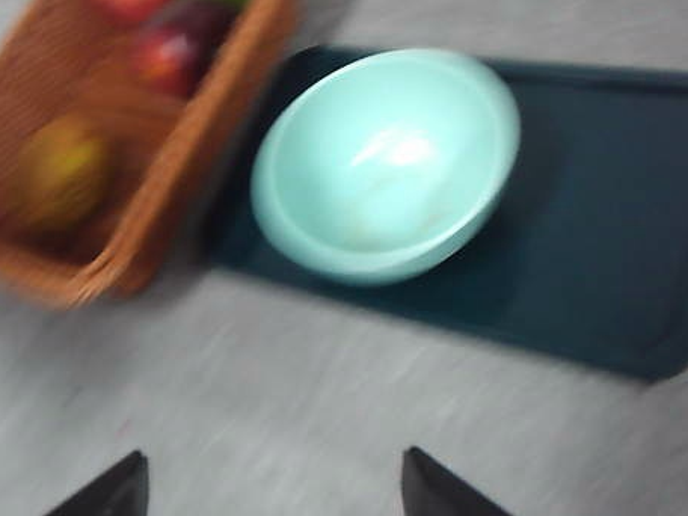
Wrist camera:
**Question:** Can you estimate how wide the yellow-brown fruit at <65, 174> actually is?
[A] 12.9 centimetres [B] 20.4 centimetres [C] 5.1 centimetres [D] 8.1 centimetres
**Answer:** D

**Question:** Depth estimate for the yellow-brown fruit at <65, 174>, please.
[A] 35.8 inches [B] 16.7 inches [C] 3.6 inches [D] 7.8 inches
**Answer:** B

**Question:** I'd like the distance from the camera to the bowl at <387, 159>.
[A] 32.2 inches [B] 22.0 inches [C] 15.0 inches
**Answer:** C

